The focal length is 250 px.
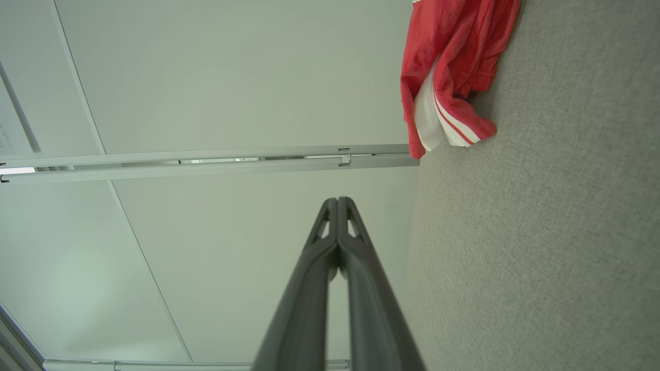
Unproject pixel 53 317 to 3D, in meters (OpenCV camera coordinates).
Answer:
(-1.224, 0.590, 1.034)

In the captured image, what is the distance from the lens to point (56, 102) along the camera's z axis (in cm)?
69.1

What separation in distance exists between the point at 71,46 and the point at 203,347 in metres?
1.183

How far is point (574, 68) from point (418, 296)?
34.3 cm

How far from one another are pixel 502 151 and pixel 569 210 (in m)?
0.063

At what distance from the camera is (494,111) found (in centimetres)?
19.8

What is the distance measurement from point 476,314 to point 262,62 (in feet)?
2.289

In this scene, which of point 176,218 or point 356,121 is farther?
point 176,218

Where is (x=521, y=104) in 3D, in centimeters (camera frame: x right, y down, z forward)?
(12.9, -5.3, 17.0)

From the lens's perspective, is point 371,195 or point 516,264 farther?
point 371,195

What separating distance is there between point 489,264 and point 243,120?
2.260 feet

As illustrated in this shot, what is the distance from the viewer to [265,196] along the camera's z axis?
81.4 centimetres

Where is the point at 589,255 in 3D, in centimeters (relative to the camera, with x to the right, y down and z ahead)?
(13.8, 3.9, 13.1)

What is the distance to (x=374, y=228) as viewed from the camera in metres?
0.858

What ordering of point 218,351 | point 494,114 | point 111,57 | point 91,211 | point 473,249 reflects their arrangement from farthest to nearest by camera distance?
point 218,351, point 91,211, point 111,57, point 473,249, point 494,114

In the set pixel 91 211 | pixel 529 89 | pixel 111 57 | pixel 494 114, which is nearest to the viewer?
pixel 529 89

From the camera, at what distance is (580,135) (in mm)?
132

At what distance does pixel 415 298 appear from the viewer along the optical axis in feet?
1.295

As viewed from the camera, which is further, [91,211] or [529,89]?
[91,211]

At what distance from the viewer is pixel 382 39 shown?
0.652 metres

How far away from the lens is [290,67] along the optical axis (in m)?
0.675

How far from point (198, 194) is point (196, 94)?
1.010ft

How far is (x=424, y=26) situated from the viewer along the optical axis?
0.198 m
